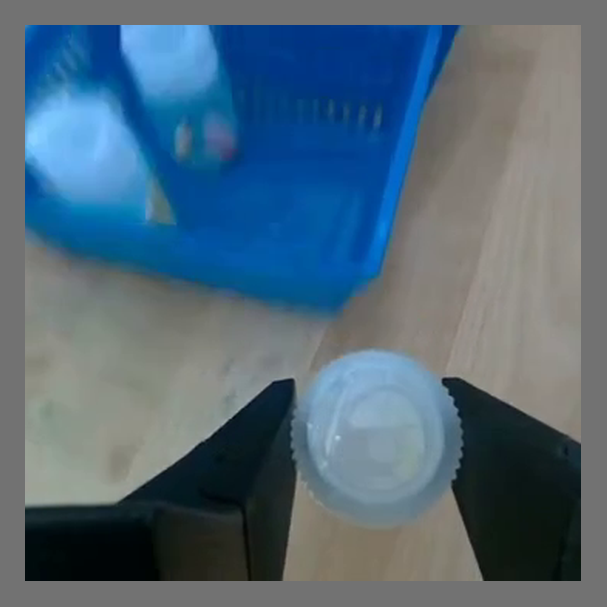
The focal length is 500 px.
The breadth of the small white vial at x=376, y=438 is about 0.029 m.
